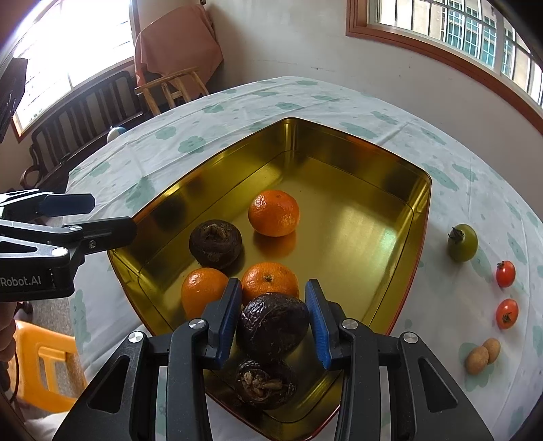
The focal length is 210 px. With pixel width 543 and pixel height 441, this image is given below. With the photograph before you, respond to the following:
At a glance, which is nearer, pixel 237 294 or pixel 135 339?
pixel 135 339

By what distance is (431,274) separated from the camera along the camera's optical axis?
0.14 m

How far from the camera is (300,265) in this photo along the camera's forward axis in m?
0.16

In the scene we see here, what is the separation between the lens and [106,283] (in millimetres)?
148

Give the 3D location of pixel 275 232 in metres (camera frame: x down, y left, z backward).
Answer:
(0.002, -0.002, -0.159)

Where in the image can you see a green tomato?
[462, 242]

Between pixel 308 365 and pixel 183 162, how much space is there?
27.2 centimetres

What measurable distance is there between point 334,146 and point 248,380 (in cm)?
22.8

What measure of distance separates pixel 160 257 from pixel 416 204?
25.2 centimetres

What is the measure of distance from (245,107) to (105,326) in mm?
428

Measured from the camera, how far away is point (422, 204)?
162 mm

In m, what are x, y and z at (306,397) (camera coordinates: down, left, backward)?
(0.106, -0.022, -0.100)

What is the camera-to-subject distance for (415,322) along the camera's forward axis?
122mm

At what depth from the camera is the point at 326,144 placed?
21.7 centimetres

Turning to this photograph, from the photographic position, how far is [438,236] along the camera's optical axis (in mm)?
169

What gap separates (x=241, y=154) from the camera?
7.75 inches

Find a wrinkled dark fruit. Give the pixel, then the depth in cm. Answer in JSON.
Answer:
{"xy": [273, 322], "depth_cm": 8.9}

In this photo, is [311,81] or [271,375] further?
[311,81]

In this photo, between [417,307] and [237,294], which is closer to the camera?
[237,294]
